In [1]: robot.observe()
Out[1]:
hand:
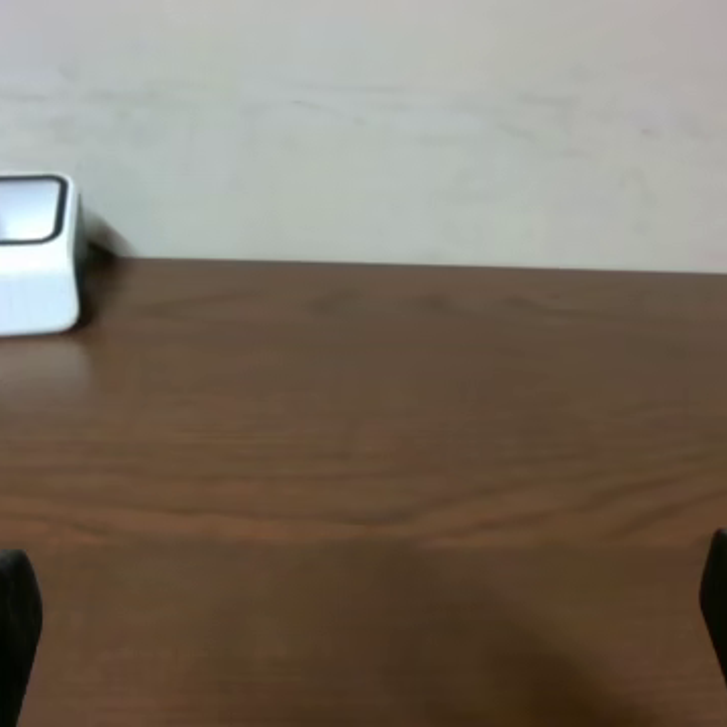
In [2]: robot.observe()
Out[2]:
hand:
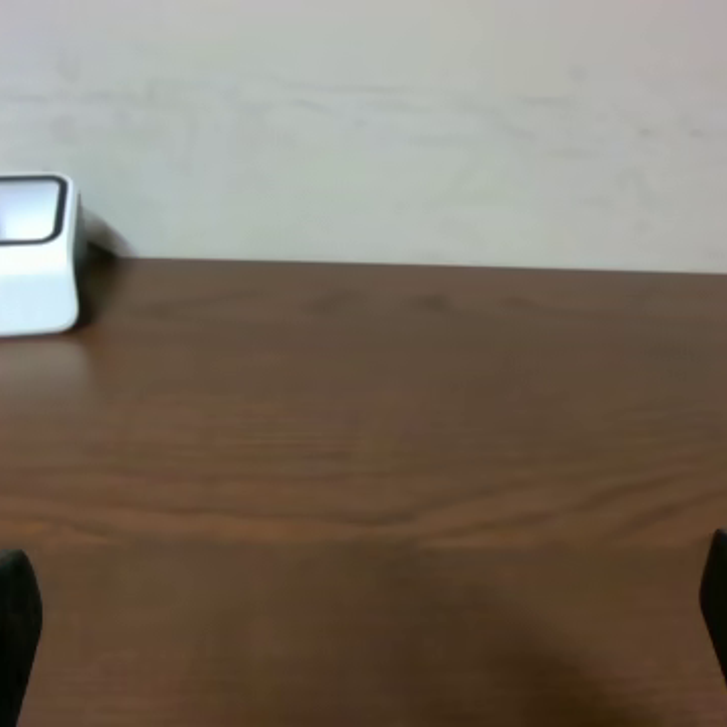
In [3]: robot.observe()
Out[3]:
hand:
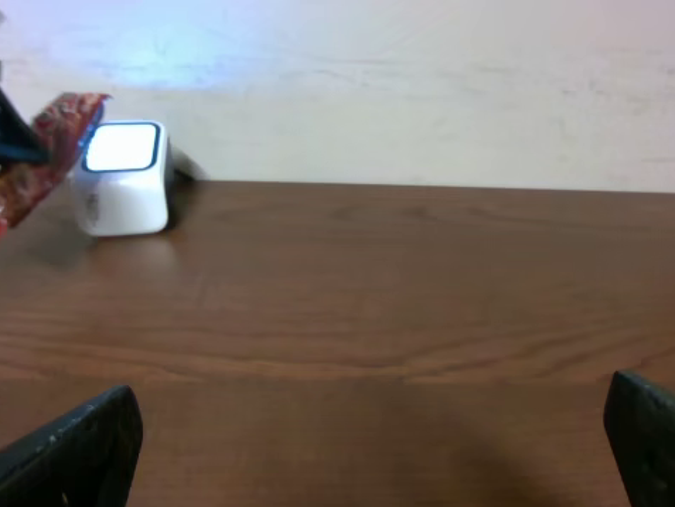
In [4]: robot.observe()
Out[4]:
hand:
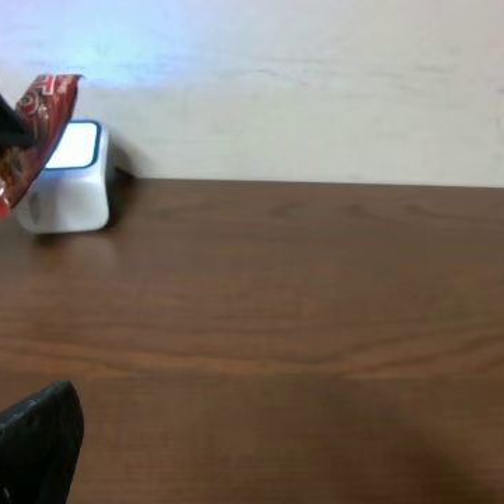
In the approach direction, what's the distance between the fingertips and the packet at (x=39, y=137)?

0.338 meters

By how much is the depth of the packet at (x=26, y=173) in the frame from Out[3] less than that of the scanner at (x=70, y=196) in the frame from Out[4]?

0.100 meters

